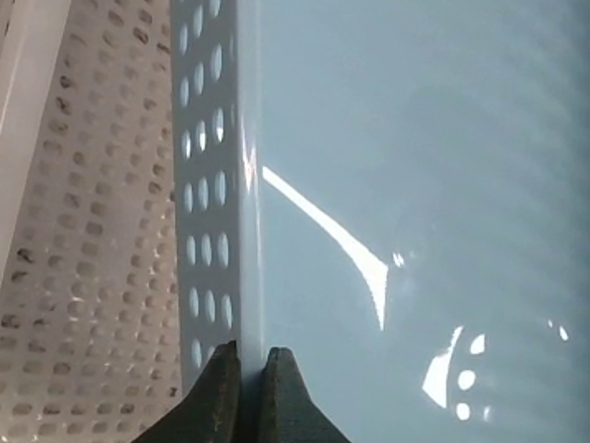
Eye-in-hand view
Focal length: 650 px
Q1. Of the two, point (589,227) and point (329,219), which one is farther back?
A1. Point (589,227)

Q2. Which has the larger distance to the camera, point (442,334) or point (172,321)?
A2. Point (172,321)

Q3. Compare point (351,313) with point (566,402): which one is closer to the camera?
A3. Point (351,313)

